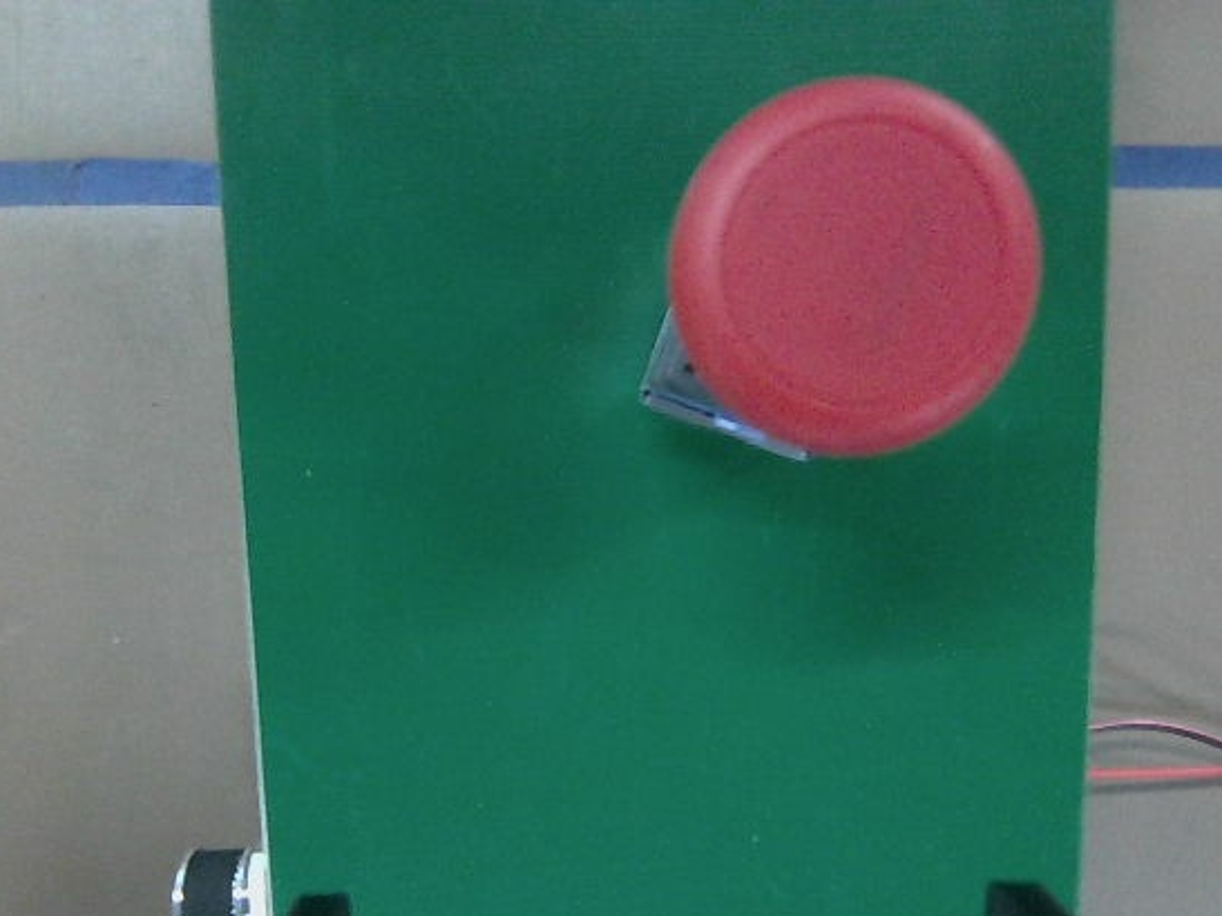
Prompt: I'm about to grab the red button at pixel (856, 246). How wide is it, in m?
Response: Probably around 0.045 metres.

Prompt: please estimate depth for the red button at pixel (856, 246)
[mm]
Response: Close to 123 millimetres.

